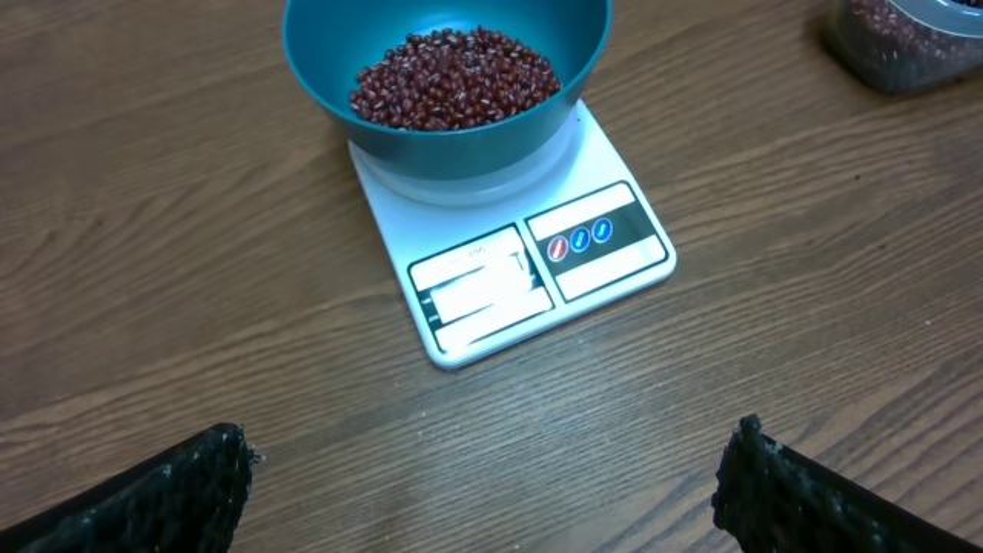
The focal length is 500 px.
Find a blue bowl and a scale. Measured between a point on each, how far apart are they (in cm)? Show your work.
Blue bowl: pixel (340, 33), depth ≈ 28.9 cm
Scale: pixel (524, 243), depth ≈ 28.8 cm
Gap in the image plane ≈ 16.3 cm
Depth gap = 28.9 - 28.8 = 0.1 cm
Straight-line distance = √(gap in the image plane² + depth gap²) = √(16.3² + 0.1²) = 16.3 cm
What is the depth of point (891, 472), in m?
0.249
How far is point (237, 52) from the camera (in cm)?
39.3
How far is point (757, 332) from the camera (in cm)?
28.2
